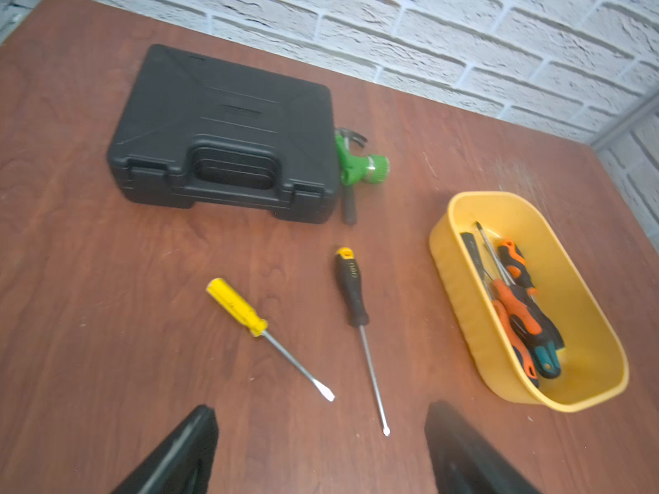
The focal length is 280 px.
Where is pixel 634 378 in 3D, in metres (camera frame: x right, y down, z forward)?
(0.422, 0.171, 0.387)

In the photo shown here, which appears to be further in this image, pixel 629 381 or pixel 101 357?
pixel 629 381

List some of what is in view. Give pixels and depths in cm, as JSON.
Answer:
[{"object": "black-handled screwdriver", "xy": [353, 290], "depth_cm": 31.1}, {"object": "yellow-handled screwdriver", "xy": [236, 308], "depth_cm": 27.2}, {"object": "spray nozzle", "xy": [356, 165], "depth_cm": 37.4}, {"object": "tool case", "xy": [225, 129], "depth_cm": 30.9}, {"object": "wood-grain bench", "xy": [64, 278], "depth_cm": 25.6}]

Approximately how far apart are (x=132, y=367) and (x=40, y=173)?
232 millimetres

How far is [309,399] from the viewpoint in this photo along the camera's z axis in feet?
0.875

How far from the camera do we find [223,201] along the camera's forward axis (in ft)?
1.058

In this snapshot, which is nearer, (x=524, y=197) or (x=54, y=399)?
(x=54, y=399)

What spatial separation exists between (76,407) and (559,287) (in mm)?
553

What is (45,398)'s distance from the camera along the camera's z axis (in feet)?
0.700

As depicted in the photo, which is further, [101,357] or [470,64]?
[470,64]

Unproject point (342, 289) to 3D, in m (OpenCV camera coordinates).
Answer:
(0.015, 0.048, 0.327)

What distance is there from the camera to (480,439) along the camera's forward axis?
0.240 feet

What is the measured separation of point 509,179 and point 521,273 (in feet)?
0.700

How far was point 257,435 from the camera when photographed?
241mm

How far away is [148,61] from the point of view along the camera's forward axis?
12.64 inches

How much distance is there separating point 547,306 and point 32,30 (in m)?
0.821

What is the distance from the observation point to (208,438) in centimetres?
8.5

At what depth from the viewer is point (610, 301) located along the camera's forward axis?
1.467 ft
